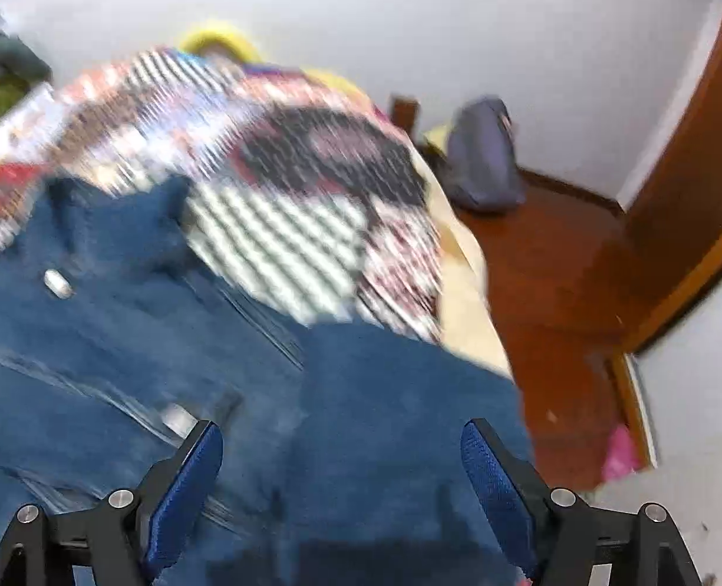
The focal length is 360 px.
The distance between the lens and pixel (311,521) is 5.7 inches.
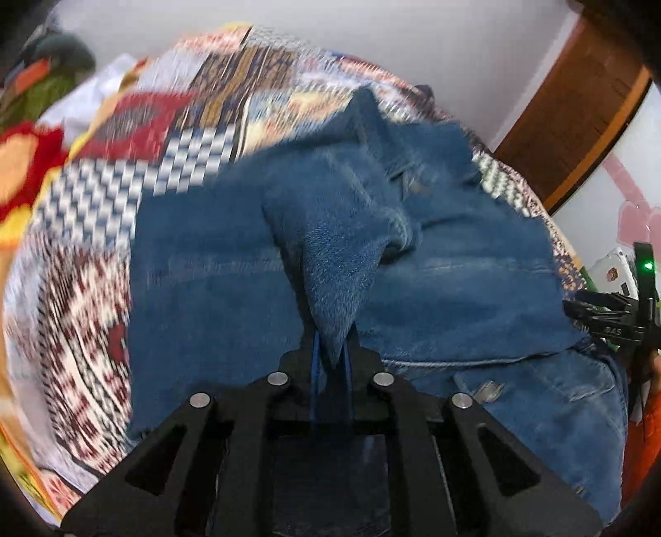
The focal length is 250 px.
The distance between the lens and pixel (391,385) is 2.9 inches.
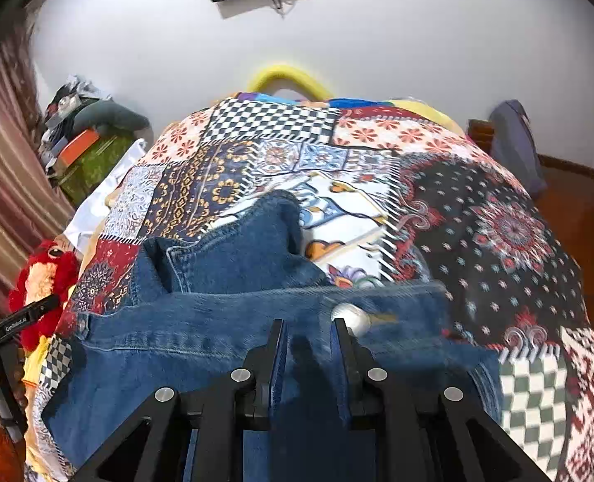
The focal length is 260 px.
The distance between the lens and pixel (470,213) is 8.6 inches.
